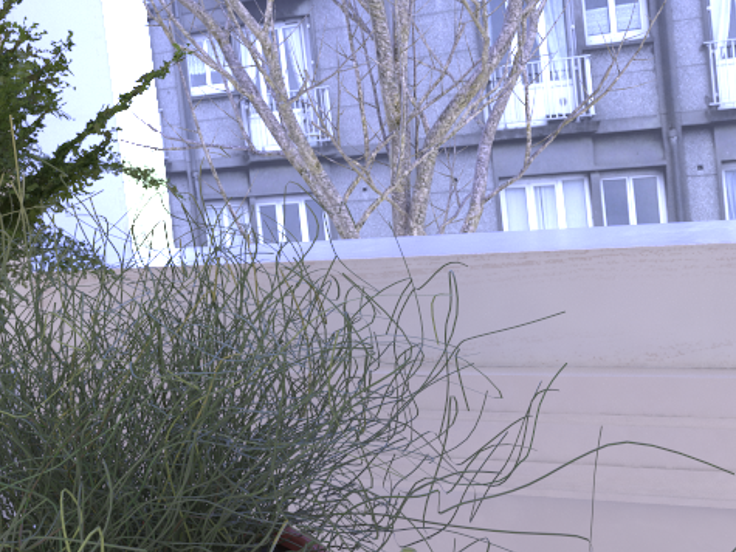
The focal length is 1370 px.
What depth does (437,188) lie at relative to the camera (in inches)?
201

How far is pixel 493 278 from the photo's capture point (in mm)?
1311

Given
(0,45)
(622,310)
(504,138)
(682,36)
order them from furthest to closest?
(504,138)
(682,36)
(622,310)
(0,45)

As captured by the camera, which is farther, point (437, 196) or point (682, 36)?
point (437, 196)

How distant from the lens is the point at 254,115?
5.50 meters

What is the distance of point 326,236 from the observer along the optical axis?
541 cm

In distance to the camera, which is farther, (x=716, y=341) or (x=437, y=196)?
(x=437, y=196)

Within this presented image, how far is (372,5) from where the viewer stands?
10.4ft

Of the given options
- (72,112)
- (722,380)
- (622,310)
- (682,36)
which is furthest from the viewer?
(682,36)

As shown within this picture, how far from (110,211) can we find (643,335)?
2.57ft

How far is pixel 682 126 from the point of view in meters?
4.58

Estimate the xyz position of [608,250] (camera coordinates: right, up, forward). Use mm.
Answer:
(217, 23, 1245)

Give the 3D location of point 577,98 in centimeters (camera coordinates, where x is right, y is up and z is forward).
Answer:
(73, 62, 476)

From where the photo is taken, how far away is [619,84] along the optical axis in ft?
15.3

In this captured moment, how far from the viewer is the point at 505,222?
196 inches

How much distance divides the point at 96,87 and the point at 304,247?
0.38 metres

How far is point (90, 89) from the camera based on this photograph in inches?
68.0

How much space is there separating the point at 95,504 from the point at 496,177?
4.40 m

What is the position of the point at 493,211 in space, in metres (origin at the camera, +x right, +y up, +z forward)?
(0.46, 0.24, 5.01)

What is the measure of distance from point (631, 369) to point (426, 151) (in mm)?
1891

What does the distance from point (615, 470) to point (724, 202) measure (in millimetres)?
3488

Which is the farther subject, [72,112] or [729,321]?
[72,112]

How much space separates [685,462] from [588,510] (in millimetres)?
111
